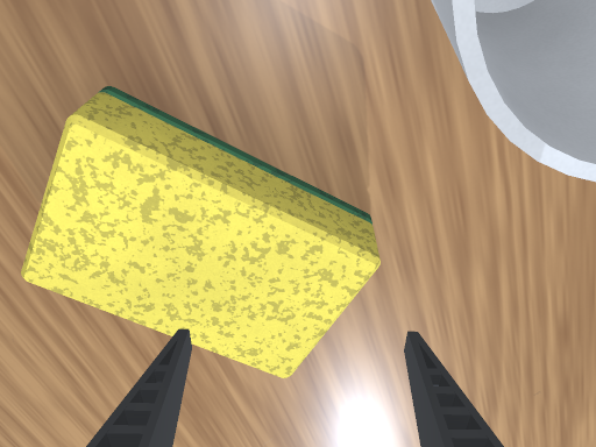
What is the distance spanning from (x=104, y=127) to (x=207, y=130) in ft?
0.132

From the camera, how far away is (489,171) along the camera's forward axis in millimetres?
181

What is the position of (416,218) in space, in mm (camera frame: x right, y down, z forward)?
(47, -2, 193)

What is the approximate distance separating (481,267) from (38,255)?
17.2cm

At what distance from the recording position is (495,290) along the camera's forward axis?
212mm

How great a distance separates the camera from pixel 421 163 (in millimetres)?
180

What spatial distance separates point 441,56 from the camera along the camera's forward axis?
15.9 centimetres

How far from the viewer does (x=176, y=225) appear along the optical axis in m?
0.159

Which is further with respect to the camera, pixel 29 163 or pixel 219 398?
pixel 219 398

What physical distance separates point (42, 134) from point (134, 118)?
45 mm

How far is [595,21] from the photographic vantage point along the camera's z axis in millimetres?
123

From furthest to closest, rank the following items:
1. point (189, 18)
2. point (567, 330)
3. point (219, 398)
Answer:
point (219, 398)
point (567, 330)
point (189, 18)

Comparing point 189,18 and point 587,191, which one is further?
point 587,191

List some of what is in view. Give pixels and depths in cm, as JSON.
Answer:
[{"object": "sponge", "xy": [194, 236], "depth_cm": 16.1}]

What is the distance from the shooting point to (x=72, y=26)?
0.156 meters

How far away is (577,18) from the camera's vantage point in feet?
0.419

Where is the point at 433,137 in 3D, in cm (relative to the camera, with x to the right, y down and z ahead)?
(4.9, -3.1, 17.4)

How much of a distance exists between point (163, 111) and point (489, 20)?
0.110m
